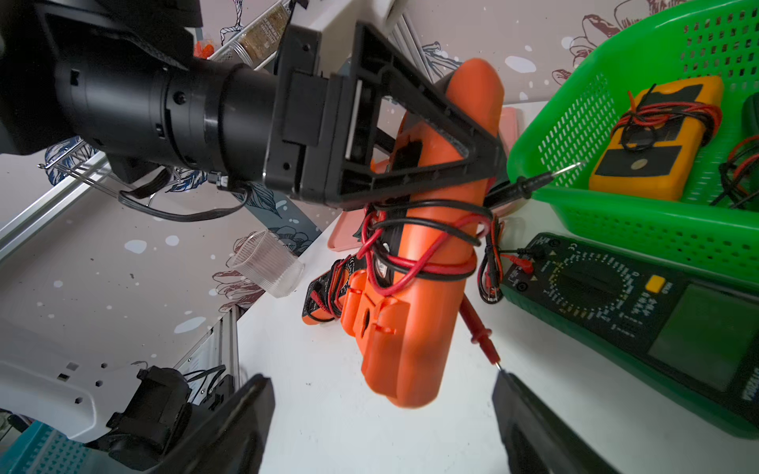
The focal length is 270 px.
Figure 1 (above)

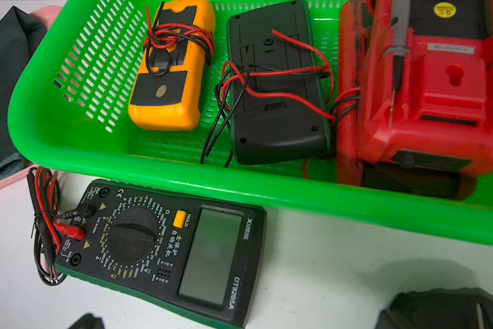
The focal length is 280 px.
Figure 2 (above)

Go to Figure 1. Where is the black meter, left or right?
right

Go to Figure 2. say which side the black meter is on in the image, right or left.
left

